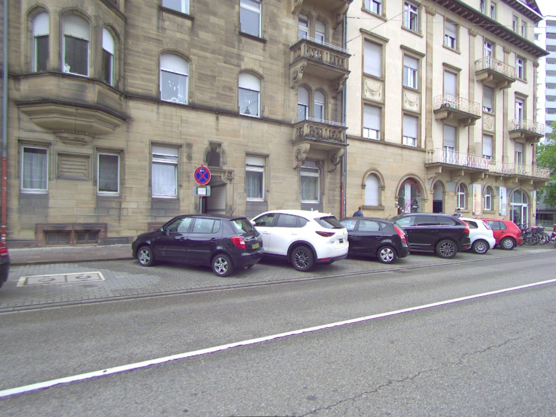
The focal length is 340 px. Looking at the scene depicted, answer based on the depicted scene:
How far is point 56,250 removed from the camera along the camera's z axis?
10.3m

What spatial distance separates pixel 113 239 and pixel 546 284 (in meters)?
12.9

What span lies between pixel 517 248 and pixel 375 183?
7533 mm

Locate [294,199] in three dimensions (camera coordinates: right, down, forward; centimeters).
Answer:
(81, -42, 1708)

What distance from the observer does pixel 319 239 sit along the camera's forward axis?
9528 mm

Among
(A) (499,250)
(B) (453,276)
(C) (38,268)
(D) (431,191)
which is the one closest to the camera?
(C) (38,268)

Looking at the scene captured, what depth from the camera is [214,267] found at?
869cm

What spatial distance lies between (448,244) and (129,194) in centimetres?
1239

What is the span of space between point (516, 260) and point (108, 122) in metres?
15.5

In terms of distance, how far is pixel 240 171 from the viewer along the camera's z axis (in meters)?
15.4

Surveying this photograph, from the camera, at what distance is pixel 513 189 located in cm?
3005

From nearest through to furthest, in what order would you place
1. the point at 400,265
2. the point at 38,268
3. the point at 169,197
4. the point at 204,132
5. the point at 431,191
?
the point at 38,268 → the point at 400,265 → the point at 169,197 → the point at 204,132 → the point at 431,191

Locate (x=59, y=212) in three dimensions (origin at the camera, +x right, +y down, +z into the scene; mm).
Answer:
(-7559, 134, 11524)

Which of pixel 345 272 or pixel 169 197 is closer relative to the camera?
pixel 345 272

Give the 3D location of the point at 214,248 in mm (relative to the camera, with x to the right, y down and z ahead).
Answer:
(-1669, 1010, 8881)

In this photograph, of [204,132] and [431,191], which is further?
[431,191]

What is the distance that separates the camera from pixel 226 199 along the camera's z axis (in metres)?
15.2

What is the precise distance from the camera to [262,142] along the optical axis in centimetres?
1604

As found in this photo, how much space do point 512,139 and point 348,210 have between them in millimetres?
20322

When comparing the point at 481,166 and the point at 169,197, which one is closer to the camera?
the point at 169,197

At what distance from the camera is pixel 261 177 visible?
644 inches

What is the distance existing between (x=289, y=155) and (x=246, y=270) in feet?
28.8

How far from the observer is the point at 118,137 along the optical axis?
12561mm
